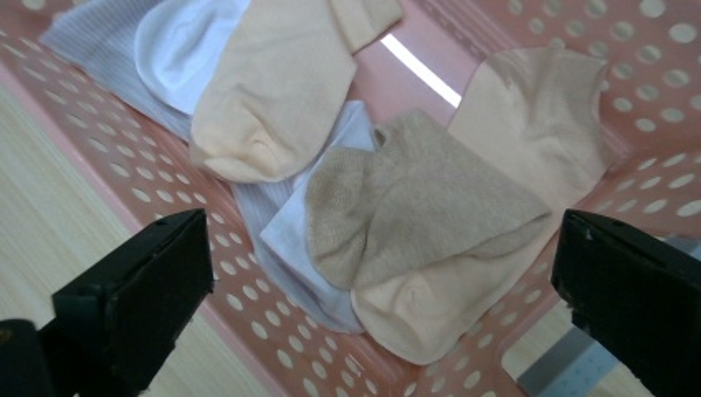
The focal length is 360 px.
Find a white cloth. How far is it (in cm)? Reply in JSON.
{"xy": [185, 28], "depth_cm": 21.3}
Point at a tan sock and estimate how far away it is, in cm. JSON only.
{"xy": [524, 121], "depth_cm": 20.1}
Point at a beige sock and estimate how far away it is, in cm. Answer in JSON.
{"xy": [271, 101], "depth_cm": 19.4}
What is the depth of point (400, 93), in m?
0.212
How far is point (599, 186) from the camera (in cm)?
19.5
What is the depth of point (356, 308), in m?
0.192
